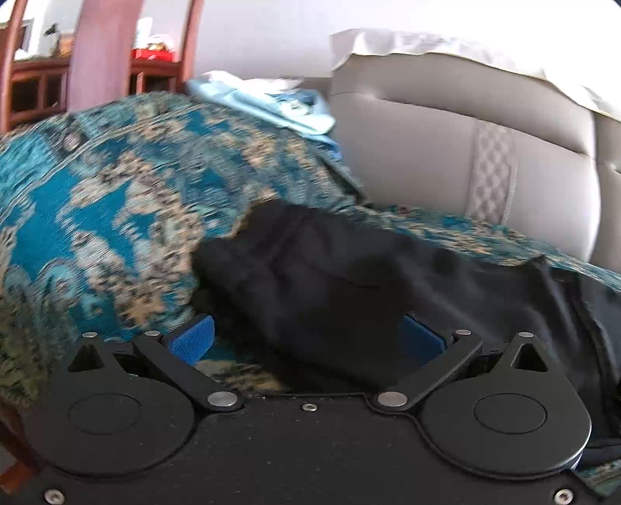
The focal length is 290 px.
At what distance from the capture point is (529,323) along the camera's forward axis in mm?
185

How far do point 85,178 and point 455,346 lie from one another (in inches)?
9.24

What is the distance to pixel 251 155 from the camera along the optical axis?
34.8 cm

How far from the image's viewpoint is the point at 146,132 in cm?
23.4

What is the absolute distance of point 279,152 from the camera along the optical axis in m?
0.414

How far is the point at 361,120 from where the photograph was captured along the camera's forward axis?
1.873 feet

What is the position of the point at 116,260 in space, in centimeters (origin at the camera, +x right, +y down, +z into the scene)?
(-12.6, 1.1, 15.8)

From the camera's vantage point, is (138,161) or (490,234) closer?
(138,161)

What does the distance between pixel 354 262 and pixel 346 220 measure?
5.8 cm

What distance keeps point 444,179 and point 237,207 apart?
41.7cm

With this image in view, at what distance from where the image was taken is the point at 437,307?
19.9cm

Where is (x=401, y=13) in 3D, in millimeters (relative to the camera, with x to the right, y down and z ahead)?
(288, -715, 656)

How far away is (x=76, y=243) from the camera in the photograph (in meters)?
0.137

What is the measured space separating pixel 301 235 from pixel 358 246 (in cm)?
5.5

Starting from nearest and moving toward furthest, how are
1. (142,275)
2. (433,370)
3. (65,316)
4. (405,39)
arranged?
(433,370) → (65,316) → (142,275) → (405,39)

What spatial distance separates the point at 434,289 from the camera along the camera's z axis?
8.81 inches

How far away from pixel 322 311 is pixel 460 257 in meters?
0.175

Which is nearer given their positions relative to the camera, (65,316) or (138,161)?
(65,316)

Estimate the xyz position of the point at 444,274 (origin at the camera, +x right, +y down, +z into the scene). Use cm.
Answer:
(12.9, 3.0, 25.3)

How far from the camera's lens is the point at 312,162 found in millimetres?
489

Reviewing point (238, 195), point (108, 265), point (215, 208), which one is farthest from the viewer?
point (238, 195)

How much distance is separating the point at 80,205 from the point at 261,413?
0.594 feet

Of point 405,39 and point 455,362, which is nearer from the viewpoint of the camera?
point 455,362
